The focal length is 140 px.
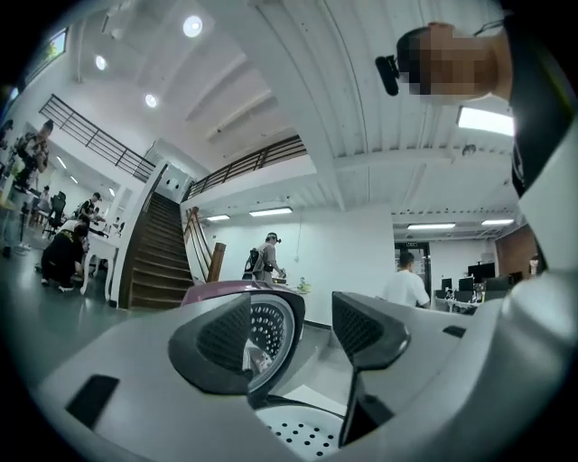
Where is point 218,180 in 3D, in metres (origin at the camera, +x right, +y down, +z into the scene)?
(-2.342, -1.515, 3.836)

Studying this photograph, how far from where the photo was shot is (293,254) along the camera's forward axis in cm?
302.8

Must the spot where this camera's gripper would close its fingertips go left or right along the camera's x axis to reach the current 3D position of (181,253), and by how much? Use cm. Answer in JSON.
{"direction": "left", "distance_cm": 266.5}

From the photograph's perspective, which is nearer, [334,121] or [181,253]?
[334,121]

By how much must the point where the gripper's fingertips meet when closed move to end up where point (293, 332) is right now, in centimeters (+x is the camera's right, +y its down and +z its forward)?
(-0.7, 18.2, 15.6)

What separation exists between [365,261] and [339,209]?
4.007ft

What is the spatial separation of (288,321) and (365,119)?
1885 millimetres

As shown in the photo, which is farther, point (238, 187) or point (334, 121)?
point (238, 187)

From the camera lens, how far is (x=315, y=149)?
4.849 ft

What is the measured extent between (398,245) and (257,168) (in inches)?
205.67

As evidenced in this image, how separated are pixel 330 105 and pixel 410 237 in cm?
435.3

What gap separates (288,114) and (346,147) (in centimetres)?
91.2

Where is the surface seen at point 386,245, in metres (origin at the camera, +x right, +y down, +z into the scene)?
(1.739, 0.316, 2.246)

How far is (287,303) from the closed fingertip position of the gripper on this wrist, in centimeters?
17.2

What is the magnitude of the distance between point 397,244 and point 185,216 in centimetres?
765.9

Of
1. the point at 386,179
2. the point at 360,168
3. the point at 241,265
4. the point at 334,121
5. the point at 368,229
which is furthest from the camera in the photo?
the point at 241,265

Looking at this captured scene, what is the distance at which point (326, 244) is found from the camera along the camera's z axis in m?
2.780

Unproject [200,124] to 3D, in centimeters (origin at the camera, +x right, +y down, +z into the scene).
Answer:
(-419.9, -477.5, 461.4)

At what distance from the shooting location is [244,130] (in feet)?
16.376

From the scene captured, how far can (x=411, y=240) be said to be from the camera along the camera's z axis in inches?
140.20

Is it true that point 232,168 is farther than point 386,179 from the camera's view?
Yes

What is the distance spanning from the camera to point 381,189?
2.203m

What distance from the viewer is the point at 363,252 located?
239.6cm

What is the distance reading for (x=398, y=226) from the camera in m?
3.071

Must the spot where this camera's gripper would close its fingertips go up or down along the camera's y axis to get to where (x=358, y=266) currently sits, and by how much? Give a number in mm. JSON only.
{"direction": "down", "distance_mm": 651}

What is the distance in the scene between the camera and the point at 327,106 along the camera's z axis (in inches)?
44.46

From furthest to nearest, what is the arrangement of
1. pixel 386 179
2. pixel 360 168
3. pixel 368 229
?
pixel 368 229 → pixel 386 179 → pixel 360 168
